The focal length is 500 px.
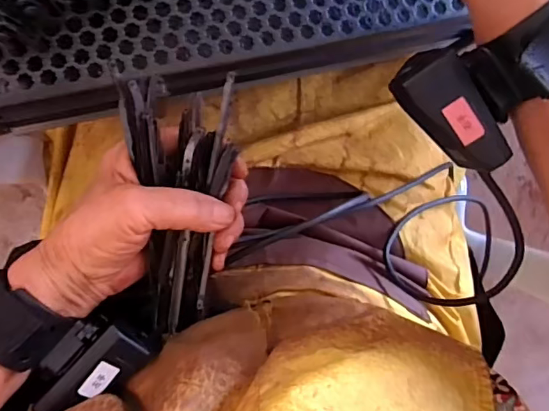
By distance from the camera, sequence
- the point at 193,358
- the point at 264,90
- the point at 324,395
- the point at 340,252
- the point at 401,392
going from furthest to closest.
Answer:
the point at 264,90 > the point at 340,252 > the point at 193,358 > the point at 401,392 > the point at 324,395

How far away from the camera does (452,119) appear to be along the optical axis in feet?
0.83

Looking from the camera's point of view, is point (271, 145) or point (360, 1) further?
point (271, 145)

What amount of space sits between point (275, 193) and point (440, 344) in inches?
6.91

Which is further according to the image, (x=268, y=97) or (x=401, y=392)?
(x=268, y=97)

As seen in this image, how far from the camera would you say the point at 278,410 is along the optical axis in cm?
21.0

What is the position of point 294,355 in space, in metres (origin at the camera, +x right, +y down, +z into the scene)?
(0.011, 0.080, 0.268)

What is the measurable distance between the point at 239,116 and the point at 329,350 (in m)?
0.21

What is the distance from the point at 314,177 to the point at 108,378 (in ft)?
0.72

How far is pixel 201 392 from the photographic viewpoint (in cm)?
26.1

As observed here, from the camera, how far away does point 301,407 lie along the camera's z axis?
0.712ft

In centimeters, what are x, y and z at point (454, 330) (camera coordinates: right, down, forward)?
(14.4, 10.1, 40.0)

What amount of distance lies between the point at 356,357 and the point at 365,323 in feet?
0.18

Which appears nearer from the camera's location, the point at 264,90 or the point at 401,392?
the point at 401,392

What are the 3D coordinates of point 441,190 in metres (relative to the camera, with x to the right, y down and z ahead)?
(0.143, -0.013, 0.429)

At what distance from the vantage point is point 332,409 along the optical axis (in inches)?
8.95

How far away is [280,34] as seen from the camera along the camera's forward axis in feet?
0.92

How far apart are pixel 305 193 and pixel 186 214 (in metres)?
0.17

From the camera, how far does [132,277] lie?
0.951ft

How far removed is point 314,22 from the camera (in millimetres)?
283

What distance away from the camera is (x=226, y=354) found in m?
0.29

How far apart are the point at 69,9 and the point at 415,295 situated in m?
0.30

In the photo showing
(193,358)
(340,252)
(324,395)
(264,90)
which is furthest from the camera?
(264,90)
